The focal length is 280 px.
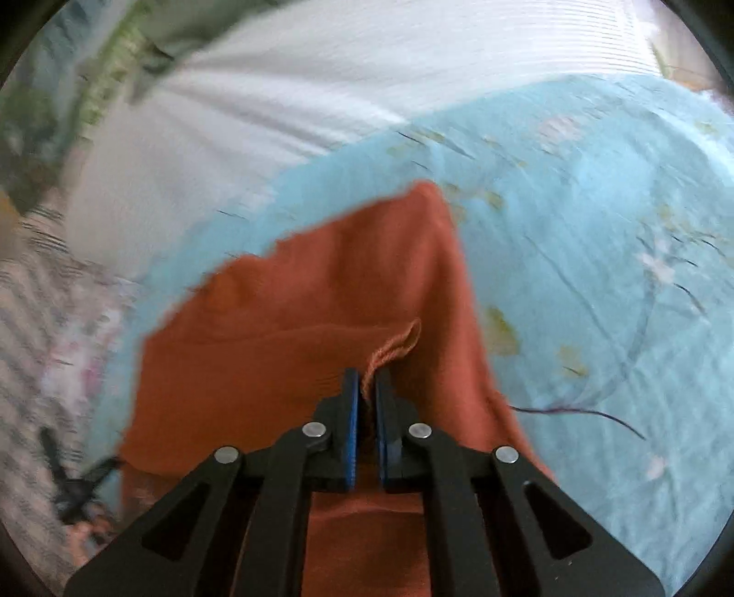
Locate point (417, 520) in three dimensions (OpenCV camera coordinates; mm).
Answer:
(25, 100, 101)

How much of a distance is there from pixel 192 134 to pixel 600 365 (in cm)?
52.4

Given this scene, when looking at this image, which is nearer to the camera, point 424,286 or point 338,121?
point 424,286

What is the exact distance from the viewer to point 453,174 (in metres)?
0.22

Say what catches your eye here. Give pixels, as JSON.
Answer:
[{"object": "orange garment", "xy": [294, 331]}]

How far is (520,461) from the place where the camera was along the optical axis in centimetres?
6.0

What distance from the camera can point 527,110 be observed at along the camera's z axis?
0.22 metres

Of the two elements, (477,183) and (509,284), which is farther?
(477,183)

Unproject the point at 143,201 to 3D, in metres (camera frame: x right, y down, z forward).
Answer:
(-0.422, -0.193, 0.394)

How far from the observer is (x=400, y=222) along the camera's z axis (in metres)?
0.19

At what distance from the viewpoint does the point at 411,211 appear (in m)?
0.20

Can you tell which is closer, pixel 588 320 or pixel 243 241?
pixel 588 320

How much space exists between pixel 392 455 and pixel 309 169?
1.197 ft

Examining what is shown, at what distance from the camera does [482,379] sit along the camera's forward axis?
12.6 centimetres

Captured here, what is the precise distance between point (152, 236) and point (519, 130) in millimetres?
647

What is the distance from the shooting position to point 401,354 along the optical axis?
0.464ft

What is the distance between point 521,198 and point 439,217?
0.221 ft

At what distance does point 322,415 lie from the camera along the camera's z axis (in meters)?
0.09
